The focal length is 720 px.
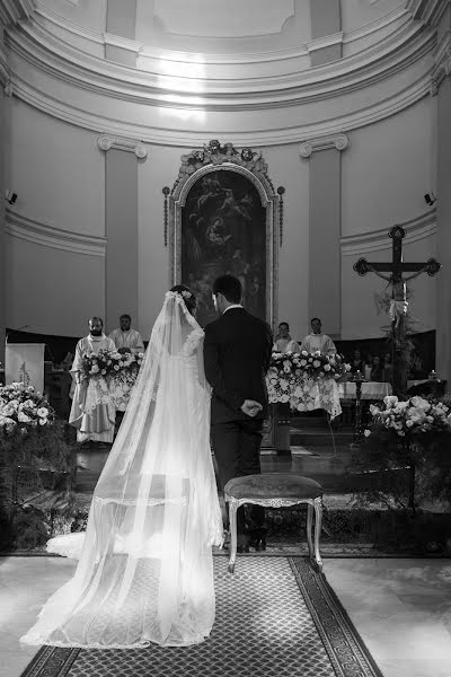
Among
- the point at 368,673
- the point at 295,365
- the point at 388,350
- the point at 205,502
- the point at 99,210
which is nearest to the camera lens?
the point at 368,673

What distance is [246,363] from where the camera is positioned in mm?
4934

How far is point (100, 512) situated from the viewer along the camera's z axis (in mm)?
4125

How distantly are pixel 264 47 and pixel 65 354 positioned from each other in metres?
8.11

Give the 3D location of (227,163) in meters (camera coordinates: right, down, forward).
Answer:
(0.03, -3.57, 14.70)

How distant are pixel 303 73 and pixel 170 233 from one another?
445 cm

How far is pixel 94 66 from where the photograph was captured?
14.7 m

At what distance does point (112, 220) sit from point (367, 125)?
5.54 meters

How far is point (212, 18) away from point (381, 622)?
49.4ft

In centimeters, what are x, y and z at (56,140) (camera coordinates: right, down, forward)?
(-329, -386, 1405)

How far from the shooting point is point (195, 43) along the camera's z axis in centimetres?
1595

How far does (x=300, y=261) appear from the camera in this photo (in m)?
15.2

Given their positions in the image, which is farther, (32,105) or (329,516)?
(32,105)

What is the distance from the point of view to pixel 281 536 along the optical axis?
18.2 feet

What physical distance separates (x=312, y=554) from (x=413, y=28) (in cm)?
1130

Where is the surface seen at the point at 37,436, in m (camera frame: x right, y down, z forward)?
(-1.40, 0.73, 5.37)

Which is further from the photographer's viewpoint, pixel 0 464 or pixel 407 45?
pixel 407 45

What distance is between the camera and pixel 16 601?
3961 millimetres

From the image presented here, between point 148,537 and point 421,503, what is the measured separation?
228 centimetres

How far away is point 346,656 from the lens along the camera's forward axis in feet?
10.7

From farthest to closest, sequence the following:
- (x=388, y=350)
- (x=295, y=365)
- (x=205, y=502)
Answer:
(x=388, y=350) > (x=295, y=365) > (x=205, y=502)

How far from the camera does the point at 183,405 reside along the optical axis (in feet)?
14.4

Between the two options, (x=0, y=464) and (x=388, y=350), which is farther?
(x=388, y=350)
